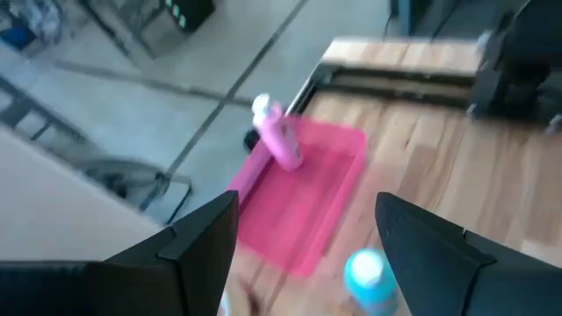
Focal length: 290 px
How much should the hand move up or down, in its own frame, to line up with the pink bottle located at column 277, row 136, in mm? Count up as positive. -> -70
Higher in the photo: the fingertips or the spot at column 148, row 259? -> The fingertips.
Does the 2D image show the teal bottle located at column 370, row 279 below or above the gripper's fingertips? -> Below.
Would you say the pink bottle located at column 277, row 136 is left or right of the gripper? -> left
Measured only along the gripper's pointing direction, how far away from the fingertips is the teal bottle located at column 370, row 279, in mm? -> 106
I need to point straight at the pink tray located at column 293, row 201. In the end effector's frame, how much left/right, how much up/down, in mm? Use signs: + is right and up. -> (8, -191)
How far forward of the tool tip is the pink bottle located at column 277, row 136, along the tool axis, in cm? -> 36.7
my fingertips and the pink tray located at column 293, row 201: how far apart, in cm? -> 41.2
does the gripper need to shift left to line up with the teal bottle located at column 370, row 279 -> No.
